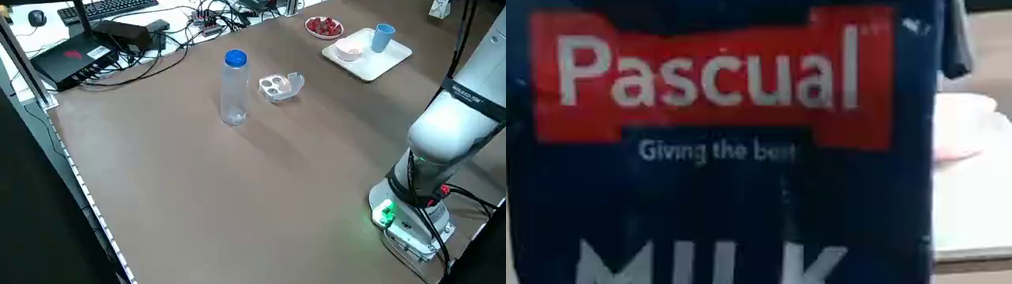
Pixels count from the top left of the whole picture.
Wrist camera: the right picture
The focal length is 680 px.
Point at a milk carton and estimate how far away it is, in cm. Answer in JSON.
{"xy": [729, 223], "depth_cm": 8.6}
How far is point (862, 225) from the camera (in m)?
0.084
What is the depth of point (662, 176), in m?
0.086
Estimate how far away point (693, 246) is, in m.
0.087
